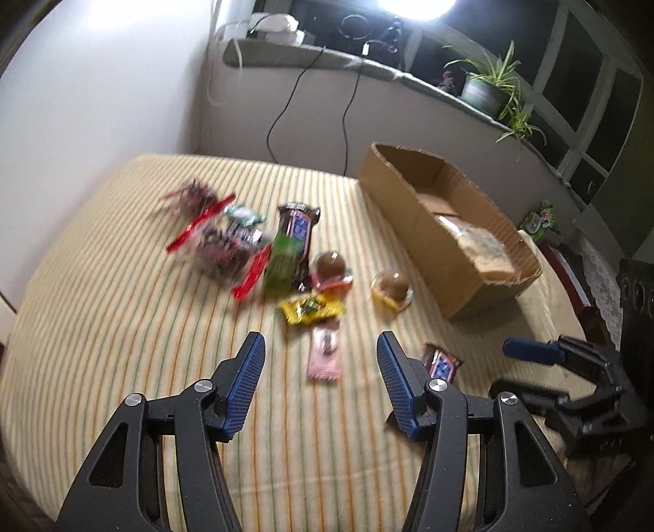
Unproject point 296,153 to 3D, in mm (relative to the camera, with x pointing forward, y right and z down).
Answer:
(608, -69, -313)

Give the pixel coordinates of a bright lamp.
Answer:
(413, 6)

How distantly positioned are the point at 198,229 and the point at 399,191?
214mm

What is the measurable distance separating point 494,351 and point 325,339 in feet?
0.600

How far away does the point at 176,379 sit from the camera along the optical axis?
13.1 centimetres

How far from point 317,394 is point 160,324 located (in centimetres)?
12.1

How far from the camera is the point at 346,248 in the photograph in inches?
9.99

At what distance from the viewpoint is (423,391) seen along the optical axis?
7.3cm

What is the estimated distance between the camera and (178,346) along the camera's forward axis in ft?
0.478

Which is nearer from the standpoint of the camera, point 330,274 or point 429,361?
point 429,361

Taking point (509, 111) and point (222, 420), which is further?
point (509, 111)

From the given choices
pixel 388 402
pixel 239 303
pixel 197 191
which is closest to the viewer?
pixel 388 402

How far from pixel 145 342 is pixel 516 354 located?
0.289 metres

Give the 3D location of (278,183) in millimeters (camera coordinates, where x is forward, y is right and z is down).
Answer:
(302, -57, -112)

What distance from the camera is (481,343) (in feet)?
0.697

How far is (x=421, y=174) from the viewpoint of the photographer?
0.385 metres

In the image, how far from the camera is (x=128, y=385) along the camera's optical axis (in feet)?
0.378

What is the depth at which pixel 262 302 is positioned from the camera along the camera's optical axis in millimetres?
189

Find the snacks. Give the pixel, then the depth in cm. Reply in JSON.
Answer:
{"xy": [262, 249], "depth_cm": 20.1}
